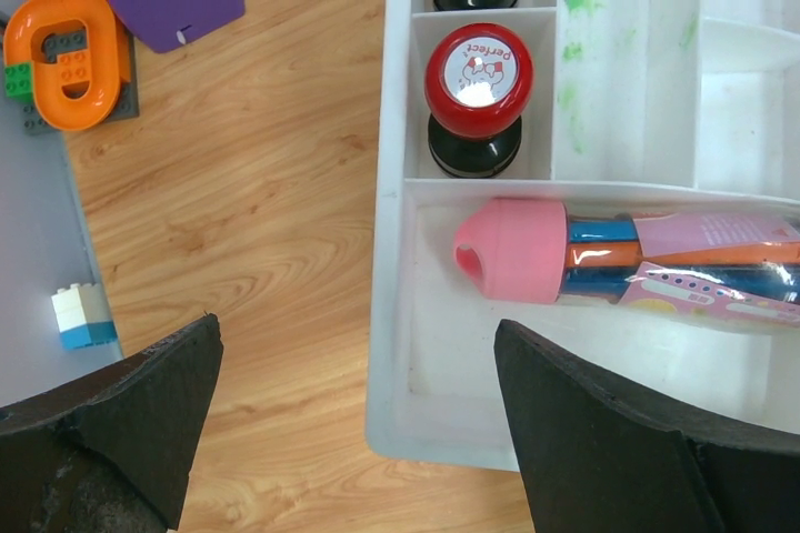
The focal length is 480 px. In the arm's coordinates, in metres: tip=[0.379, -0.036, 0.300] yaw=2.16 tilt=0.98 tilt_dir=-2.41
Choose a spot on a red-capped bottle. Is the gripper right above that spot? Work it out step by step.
Red-capped bottle: at (479, 71)
Going straight down, the gripper lands at: (370, 324)
Error right in the picture ≈ 0.038 m
Error up in the picture ≈ 0.082 m
Picture right, in the arm's axes = (cos(yaw), sin(yaw)) = (cos(2.16), sin(2.16)) = (-0.556, 0.831)
Picture up, in the arm's axes = (-sin(yaw), cos(yaw)) = (-0.831, -0.556)
Move = error right · picture right + error up · picture up = 0.038 · (-0.556, 0.831) + 0.082 · (-0.831, -0.556) = (-0.089, -0.014) m
Goal = tip + move = (0.379, -0.036) + (-0.089, -0.014) = (0.290, -0.050) m
Length of the move = √((-0.089)² + (-0.014)²) = 0.090 m
Lined up (within 0.02 m)? 0.090 ≥ 0.02, so no
